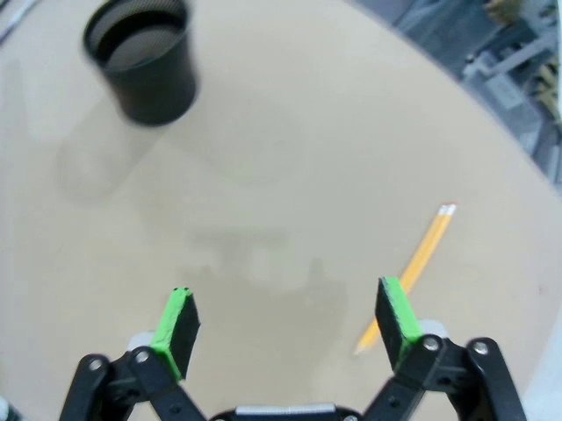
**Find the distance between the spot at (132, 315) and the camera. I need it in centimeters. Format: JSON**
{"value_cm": 24.5}

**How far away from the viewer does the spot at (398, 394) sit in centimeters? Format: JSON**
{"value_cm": 7.1}

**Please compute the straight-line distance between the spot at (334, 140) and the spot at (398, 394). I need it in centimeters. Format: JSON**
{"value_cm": 25.2}

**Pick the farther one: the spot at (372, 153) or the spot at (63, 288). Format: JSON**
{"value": "spot at (372, 153)"}

